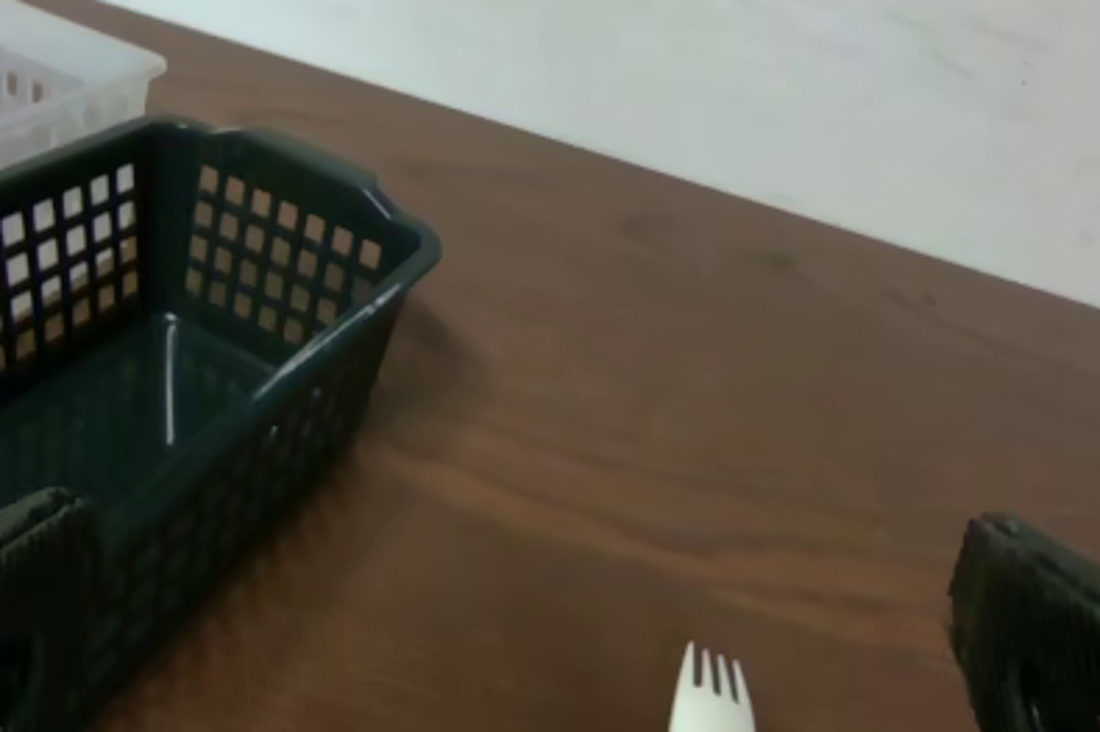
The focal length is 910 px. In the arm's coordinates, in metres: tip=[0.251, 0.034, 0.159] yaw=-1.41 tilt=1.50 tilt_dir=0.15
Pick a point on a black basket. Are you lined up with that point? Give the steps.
Black basket: pixel (4, 402)
Spot straight below the gripper: below the picture
Error right in the picture ≈ -0.156 m
Error up in the picture ≈ 0.180 m
Picture right, in the arm's axes = (cos(yaw), sin(yaw)) = (cos(-1.41), sin(-1.41)) = (0.160, -0.987)
Picture up, in the arm's axes = (-sin(yaw), cos(yaw)) = (0.987, 0.160)
Move = error right · picture right + error up · picture up = -0.156 · (0.160, -0.987) + 0.180 · (0.987, 0.160) = (0.153, 0.183) m
Goal = tip + move = (0.251, 0.034) + (0.153, 0.183) = (0.404, 0.217) m
Distance to move = √(0.153² + 0.183²) = 0.239 m
Lined up (within 0.02 m)? 0.239 ≥ 0.02, so no
